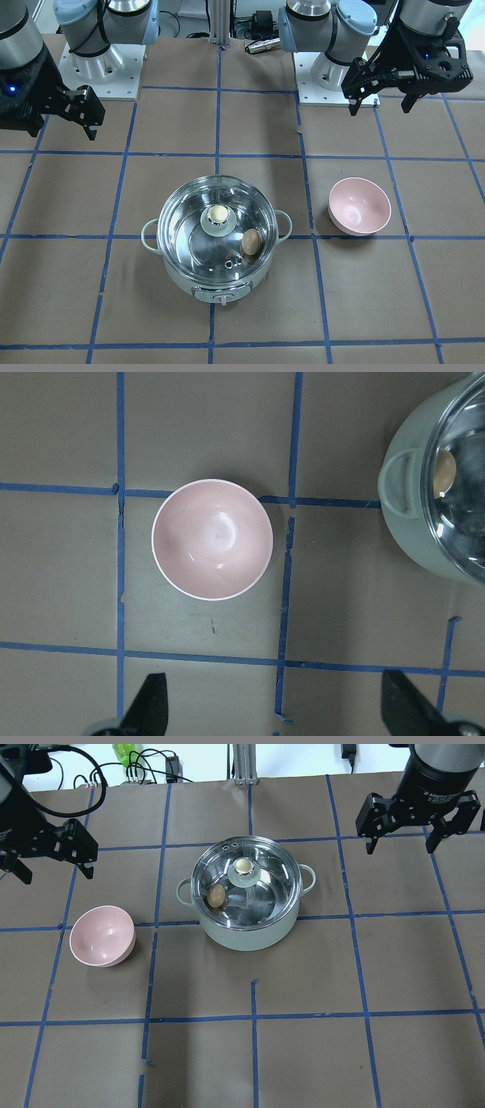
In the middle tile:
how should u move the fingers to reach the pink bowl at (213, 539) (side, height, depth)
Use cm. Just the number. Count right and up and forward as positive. [-6, 4, 33]
